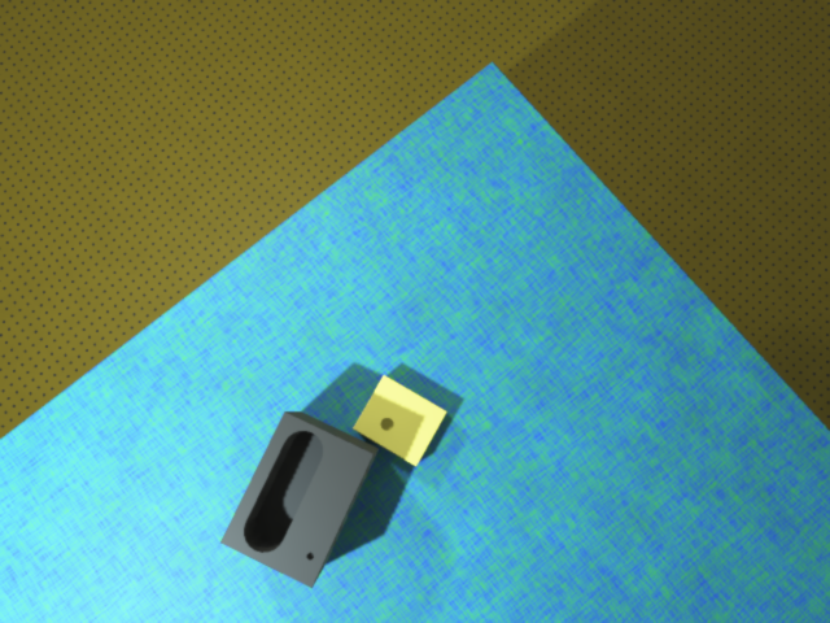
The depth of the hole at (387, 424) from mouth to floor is 8 mm.
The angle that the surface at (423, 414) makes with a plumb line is 90°.
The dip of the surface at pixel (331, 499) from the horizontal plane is 0°.
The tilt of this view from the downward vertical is 9°.
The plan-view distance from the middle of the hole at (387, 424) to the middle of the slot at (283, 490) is 96 mm.
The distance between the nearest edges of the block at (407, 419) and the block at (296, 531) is 5 mm.
